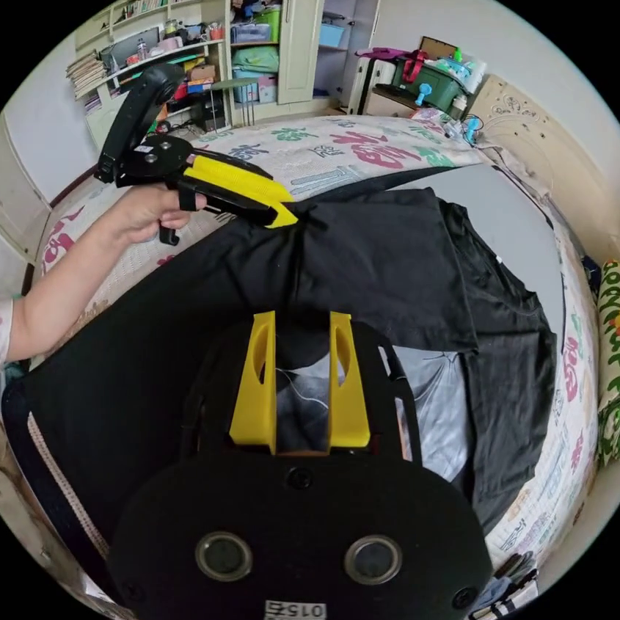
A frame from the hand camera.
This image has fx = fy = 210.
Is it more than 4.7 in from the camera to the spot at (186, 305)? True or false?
True
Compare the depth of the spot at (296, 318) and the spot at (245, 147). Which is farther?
The spot at (245, 147)
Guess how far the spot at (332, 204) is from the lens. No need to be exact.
14 in
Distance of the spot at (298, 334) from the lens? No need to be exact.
11 in
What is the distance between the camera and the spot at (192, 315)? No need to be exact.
11 in
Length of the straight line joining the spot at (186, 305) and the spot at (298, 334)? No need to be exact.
7 in
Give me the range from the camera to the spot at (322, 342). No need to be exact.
11 in
